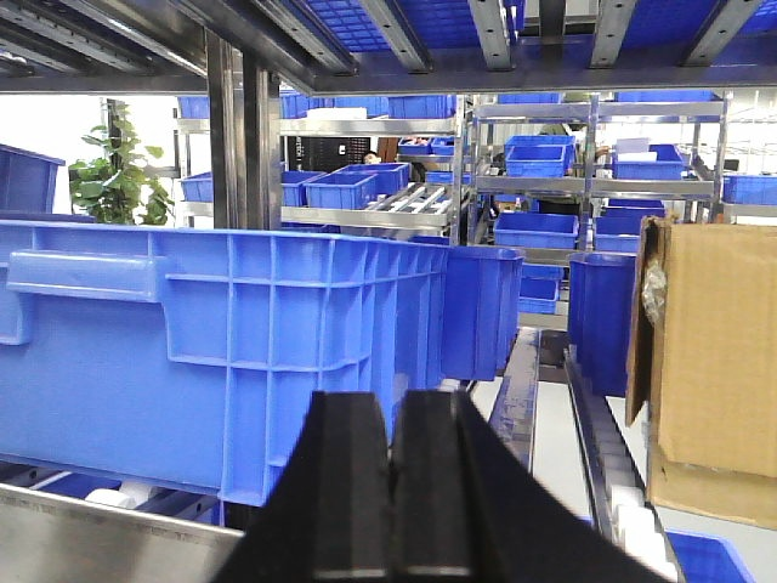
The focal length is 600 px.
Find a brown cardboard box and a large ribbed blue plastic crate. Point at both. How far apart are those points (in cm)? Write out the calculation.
Brown cardboard box: pixel (710, 354), depth ≈ 39.2 cm
Large ribbed blue plastic crate: pixel (231, 354), depth ≈ 34.7 cm
Offset in the image plane ≈ 29.5 cm
Depth offset = 39.2 − 34.7 = 4.5 cm
Distance = √(offset in the image plane² + depth offset²) = √(29.5² + 4.5²) = 29.8 cm
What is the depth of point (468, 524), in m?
0.081
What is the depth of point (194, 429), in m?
0.364
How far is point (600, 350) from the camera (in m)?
0.741
